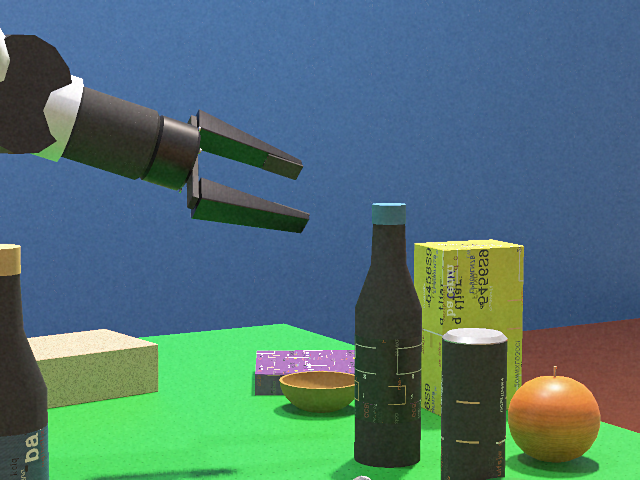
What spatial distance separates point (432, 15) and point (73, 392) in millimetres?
4115

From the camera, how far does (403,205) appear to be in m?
1.176

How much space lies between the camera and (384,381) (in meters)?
1.171

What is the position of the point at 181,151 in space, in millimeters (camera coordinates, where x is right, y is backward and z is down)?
(-119, -1145, -76)

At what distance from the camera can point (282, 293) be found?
5.099 m

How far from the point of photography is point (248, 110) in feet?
16.246

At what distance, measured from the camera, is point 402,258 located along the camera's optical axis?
1.179 metres

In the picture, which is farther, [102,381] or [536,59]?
[536,59]

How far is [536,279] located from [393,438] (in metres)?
4.632

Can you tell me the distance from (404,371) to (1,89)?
1.371 feet

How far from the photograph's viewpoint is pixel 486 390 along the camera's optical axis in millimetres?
1072

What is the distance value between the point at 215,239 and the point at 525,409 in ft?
12.474

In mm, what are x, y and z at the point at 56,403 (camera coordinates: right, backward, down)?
(-276, -1402, 172)

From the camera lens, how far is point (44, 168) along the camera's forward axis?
15.017 ft

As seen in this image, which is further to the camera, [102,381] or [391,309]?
[102,381]

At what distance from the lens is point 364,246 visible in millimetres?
5267

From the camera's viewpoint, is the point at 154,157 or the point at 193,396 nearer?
the point at 154,157

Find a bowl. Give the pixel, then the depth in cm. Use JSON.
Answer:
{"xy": [318, 396], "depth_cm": 135.7}
